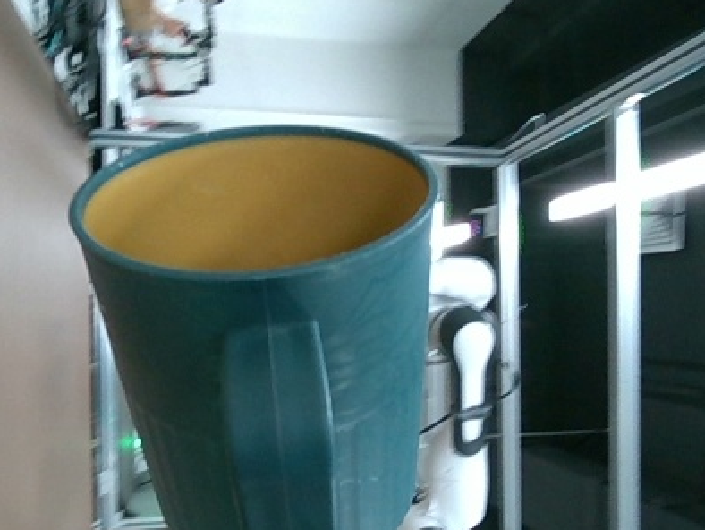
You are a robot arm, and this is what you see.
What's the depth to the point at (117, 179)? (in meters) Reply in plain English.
The depth of the point at (117, 179) is 0.158 meters.
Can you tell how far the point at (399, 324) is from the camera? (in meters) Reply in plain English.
The distance from the camera to the point at (399, 324) is 0.139 meters.
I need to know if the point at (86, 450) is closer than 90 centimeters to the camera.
no
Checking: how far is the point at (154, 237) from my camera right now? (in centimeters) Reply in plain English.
In this image, the depth of the point at (154, 237) is roughly 16.8 centimeters.
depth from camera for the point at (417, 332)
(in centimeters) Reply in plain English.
The z-distance from the camera to the point at (417, 332) is 14.8 centimeters.
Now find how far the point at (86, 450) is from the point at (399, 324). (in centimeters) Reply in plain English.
distance from the point at (399, 324) to the point at (86, 450) is roughly 183.1 centimeters
